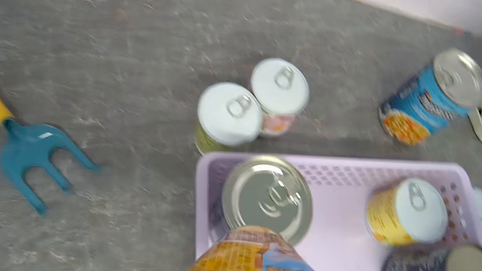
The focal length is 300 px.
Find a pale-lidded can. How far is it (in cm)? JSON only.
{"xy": [446, 91], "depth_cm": 37.7}
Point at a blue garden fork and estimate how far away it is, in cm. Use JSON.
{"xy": [31, 141], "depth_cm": 33.7}
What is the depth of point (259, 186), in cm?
27.3
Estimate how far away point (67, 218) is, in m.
0.33
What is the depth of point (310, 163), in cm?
33.1
